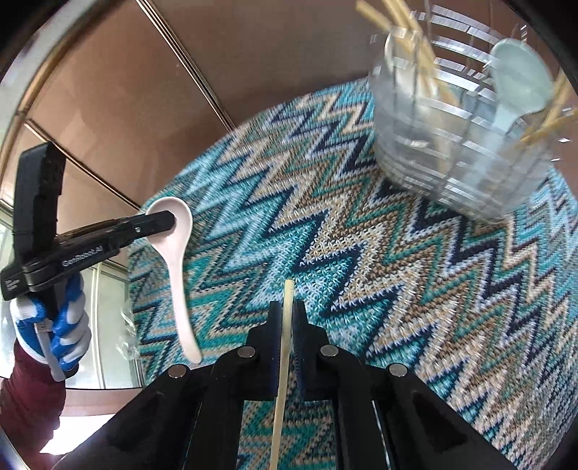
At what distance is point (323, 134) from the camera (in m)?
0.201

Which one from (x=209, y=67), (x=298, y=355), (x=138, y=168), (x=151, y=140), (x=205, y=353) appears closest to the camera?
(x=298, y=355)

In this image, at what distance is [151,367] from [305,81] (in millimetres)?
404

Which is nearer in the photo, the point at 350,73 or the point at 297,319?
the point at 297,319

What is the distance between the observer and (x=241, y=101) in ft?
0.875

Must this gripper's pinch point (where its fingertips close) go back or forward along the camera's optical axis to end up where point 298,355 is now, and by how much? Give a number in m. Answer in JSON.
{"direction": "back", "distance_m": 0.051}

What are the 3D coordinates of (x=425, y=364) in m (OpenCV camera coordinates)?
(0.091, 0.074, 0.110)

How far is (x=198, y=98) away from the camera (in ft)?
0.789

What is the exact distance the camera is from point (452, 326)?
113 millimetres

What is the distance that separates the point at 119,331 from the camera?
67.4cm

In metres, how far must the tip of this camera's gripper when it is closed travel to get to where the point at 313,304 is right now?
0.026

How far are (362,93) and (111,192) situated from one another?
0.461 m

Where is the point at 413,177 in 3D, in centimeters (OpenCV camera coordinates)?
(9.4, -5.5, 13.8)

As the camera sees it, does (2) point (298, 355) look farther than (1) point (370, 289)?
No

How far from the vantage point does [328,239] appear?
161 mm

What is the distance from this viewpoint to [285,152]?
0.667 ft

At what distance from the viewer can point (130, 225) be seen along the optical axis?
0.510 feet

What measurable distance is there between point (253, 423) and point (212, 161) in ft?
0.852

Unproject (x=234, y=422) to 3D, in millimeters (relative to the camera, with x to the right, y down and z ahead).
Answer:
(-14, 47, 47)

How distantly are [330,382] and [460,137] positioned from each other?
0.452 feet

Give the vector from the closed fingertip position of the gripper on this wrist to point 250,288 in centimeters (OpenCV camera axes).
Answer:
(-2.7, -0.9, 3.5)

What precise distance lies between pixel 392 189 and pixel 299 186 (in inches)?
3.12

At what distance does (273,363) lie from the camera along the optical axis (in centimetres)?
7.1

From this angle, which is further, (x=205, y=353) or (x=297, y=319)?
(x=205, y=353)

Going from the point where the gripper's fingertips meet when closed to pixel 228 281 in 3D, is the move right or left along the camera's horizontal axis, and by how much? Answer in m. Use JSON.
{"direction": "left", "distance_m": 0.046}

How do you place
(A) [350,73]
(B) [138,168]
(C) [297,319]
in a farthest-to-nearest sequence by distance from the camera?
1. (B) [138,168]
2. (A) [350,73]
3. (C) [297,319]
